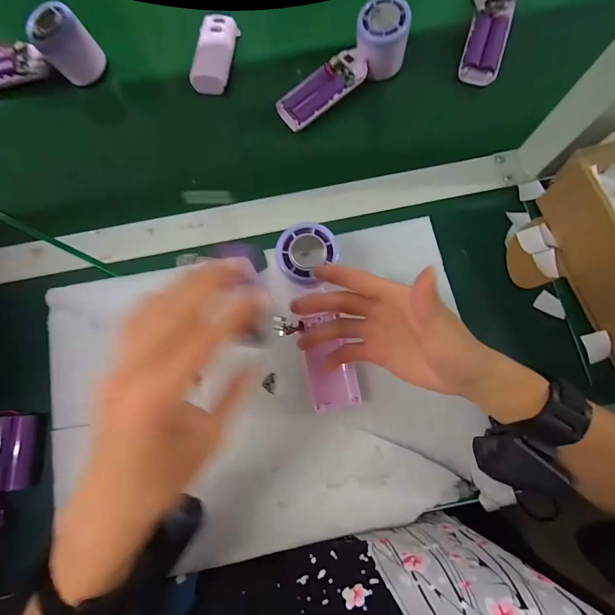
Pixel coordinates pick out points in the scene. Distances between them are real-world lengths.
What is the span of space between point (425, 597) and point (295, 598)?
0.091 meters

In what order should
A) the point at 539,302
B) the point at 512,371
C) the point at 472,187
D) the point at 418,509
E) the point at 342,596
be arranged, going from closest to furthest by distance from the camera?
the point at 342,596 → the point at 512,371 → the point at 418,509 → the point at 539,302 → the point at 472,187

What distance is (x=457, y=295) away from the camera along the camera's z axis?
1.113 feet

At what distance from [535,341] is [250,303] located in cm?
29.4

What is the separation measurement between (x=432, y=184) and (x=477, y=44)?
0.563ft

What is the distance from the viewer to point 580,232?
1.070 ft

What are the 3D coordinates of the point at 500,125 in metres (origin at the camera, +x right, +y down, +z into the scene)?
(0.259, -0.244, 0.472)

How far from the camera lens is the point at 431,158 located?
1.744ft

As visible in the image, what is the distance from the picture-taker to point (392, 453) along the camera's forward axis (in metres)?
0.301

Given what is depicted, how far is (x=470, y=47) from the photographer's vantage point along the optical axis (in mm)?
413

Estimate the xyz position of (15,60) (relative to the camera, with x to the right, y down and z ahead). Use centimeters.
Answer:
(-34.2, -28.8, 39.7)

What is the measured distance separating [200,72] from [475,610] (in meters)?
0.541

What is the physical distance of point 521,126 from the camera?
46.0 centimetres

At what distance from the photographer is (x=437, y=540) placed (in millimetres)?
242

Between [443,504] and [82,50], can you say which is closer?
[443,504]

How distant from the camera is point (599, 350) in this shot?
341mm

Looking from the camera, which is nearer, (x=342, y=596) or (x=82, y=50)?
(x=342, y=596)

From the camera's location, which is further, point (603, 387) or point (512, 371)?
point (603, 387)

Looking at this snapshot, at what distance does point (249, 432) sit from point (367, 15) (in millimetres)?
452

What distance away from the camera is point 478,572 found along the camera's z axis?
0.669 feet

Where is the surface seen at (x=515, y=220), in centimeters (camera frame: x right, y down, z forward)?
(22.2, -9.2, 37.0)

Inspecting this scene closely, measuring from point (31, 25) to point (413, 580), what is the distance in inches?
24.75

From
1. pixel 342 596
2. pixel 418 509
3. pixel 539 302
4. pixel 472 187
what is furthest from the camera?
pixel 472 187
